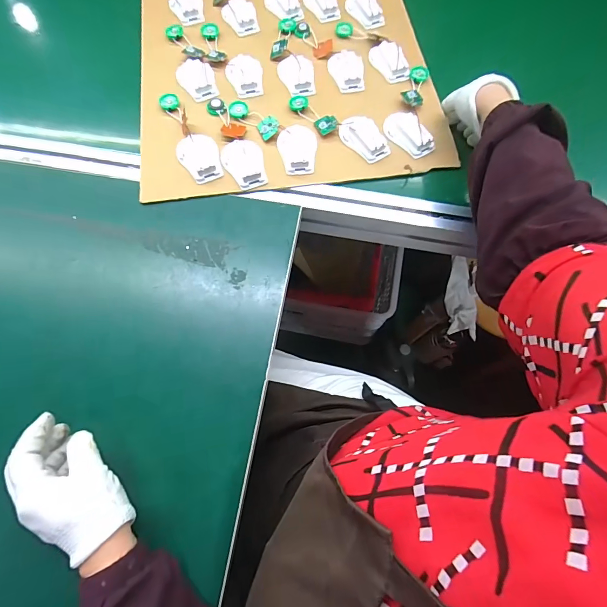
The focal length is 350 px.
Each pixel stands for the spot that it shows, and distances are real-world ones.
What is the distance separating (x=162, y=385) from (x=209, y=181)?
0.874ft

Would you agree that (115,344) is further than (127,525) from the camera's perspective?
Yes

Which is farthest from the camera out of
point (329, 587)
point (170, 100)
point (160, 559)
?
point (170, 100)

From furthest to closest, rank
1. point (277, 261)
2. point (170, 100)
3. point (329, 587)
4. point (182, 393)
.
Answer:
point (170, 100) > point (277, 261) > point (182, 393) > point (329, 587)

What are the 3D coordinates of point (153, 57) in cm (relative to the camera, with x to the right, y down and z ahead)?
(-22.3, -36.5, 52.2)

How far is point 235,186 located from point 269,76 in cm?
19.4

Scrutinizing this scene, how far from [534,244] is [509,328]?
7.4 centimetres

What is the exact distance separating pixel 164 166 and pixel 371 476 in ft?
1.45

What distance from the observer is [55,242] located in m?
0.43

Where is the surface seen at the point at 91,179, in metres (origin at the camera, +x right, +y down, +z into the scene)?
(-0.284, -0.167, 0.471)

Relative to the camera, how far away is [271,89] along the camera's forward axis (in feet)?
1.70

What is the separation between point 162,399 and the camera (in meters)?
0.38

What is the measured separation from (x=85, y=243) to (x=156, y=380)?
7.85 inches

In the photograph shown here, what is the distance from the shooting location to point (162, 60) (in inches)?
20.47

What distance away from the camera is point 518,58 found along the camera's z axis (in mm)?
1062

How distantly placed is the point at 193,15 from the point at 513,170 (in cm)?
54.1

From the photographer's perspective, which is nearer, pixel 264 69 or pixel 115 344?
pixel 115 344

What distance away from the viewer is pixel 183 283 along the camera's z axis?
42.0 centimetres

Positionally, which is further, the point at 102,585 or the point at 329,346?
the point at 329,346

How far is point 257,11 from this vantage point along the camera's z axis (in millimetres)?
556

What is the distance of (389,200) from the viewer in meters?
0.47

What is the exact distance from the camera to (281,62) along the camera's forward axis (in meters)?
0.53

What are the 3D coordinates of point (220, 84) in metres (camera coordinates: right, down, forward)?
(-0.122, -0.319, 0.512)
